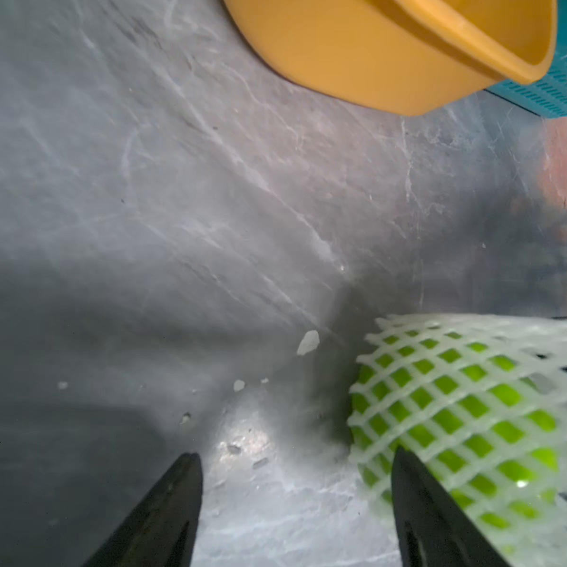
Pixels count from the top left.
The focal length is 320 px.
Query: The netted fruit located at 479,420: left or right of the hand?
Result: right
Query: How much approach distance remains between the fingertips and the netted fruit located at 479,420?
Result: 1.6cm
